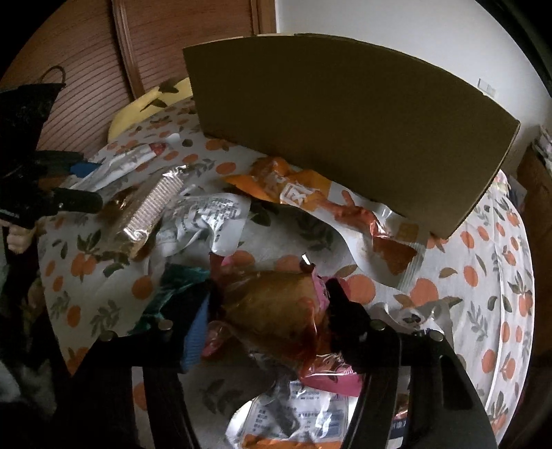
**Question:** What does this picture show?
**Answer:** A gripper is at a shiny packet on a table with a patterned cloth, with more wrappers and a large box around it.

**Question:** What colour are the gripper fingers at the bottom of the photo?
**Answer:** Black

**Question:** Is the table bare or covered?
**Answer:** The table is covered with a cloth.

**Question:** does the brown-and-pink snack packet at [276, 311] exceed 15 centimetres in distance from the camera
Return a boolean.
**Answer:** False

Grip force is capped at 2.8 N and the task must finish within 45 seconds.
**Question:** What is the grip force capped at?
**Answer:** The grip force is capped at 2.8 N.

